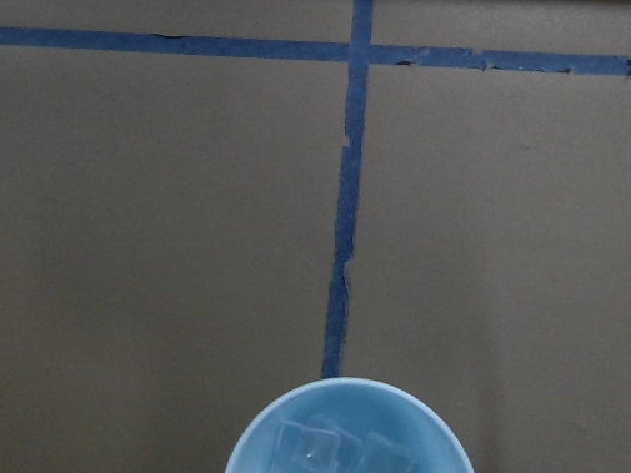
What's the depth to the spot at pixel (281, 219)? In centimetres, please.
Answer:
~26.9 cm
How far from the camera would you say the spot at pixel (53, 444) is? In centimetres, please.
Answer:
~26.2 cm
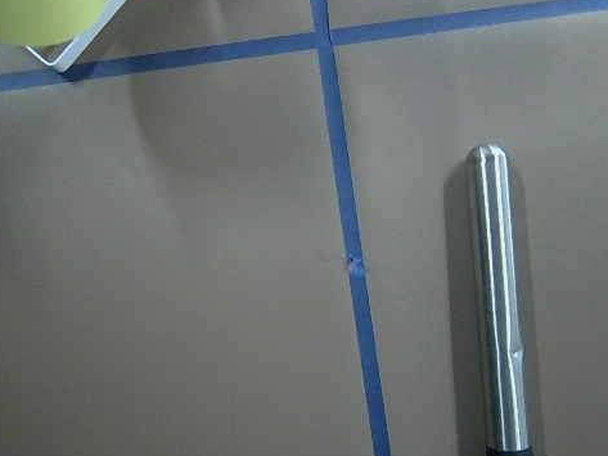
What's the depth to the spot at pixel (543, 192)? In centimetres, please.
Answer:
~35.6 cm
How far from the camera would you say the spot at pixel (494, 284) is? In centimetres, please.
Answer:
~34.1 cm
